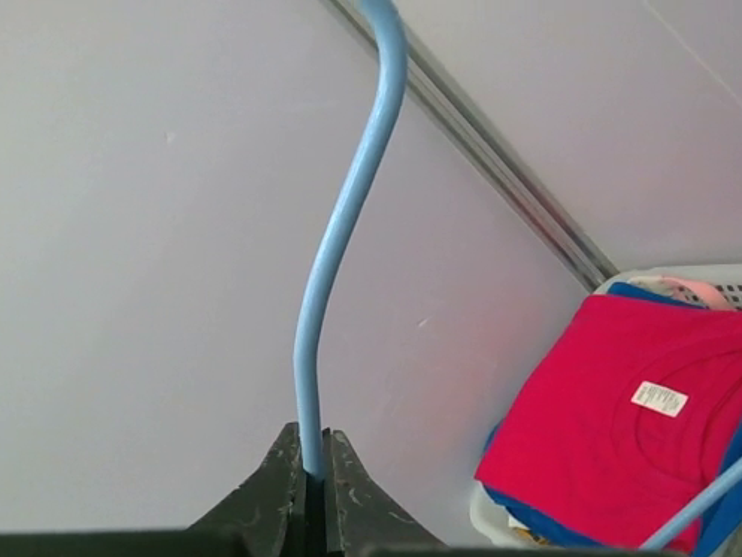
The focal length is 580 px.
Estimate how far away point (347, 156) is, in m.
0.57
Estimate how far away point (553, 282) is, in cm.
69.2
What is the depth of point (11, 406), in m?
0.46
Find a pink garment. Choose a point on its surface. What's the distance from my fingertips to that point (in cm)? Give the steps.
Where the fingertips would meet: pixel (321, 438), depth ~ 14.9 cm
Pink garment: pixel (606, 465), depth ~ 53.4 cm
Ahead = object depth - fingertip depth = 53.4 - 14.9 = 38.5 cm
Right of the fingertips ~ 25.8 cm
Down from the fingertips ~ 7.6 cm
Distance = sqrt(ahead**2 + right**2 + down**2) = sqrt(38.5**2 + 25.8**2 + 7.6**2) = 47.0 cm
